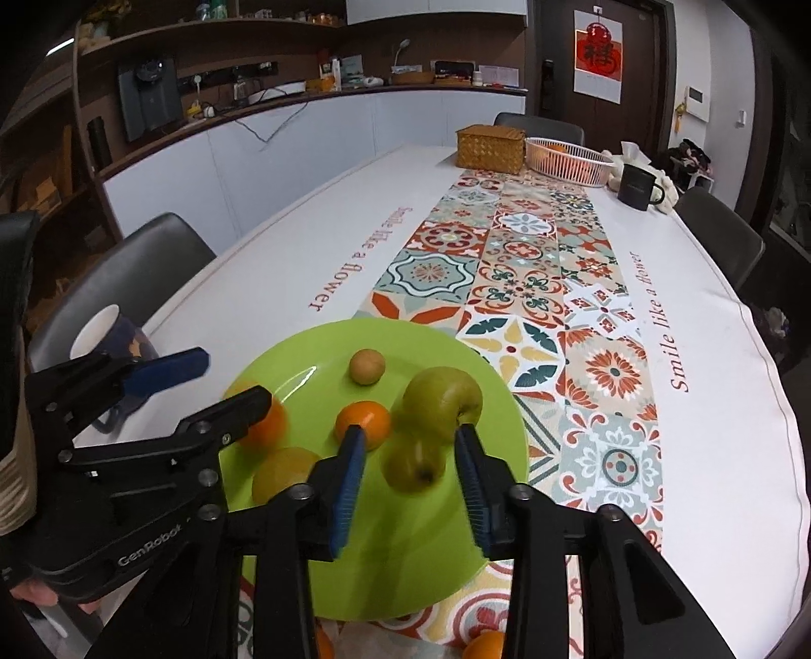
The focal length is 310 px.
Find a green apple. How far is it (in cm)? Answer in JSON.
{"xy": [440, 399], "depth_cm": 17.5}
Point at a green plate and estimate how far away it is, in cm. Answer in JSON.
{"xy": [409, 554], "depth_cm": 14.6}
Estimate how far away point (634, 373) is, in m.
0.23
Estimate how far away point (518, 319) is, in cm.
29.0
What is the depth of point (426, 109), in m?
1.42
